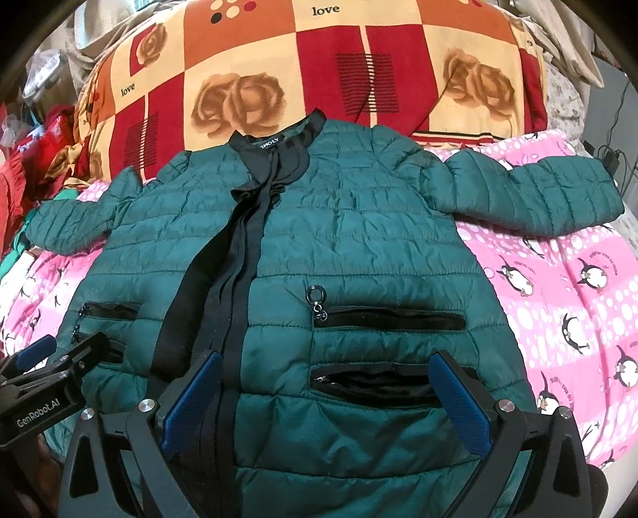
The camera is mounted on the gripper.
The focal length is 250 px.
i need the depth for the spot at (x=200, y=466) about 0.107m
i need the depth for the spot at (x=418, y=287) about 0.174m
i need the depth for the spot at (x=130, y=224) about 0.262m
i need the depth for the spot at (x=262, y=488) about 0.104m
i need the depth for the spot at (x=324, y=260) about 0.194m
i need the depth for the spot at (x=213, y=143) about 0.399m
